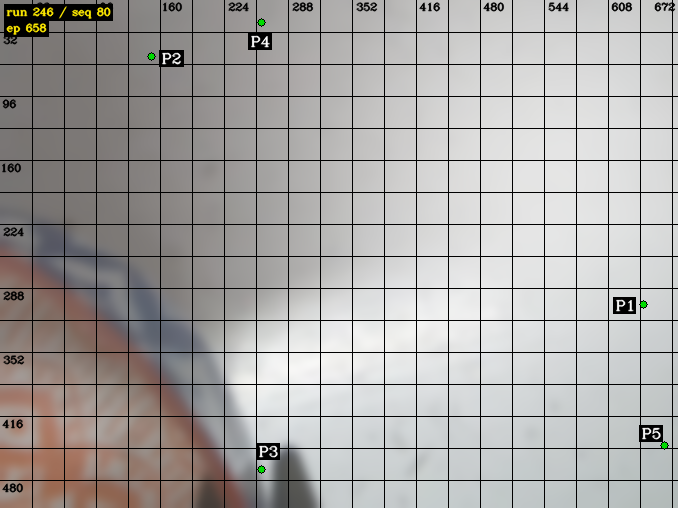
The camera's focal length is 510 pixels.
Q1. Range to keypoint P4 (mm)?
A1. approx. 111 millimeters

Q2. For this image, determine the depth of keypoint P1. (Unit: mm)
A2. approx. 153 millimeters

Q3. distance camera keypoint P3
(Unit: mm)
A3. approx. 147 millimeters

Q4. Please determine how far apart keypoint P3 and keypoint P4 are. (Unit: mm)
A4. approx. 111 millimeters

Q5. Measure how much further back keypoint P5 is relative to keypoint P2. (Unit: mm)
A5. approx. 60 millimeters

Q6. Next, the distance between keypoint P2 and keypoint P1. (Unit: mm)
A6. approx. 141 millimeters

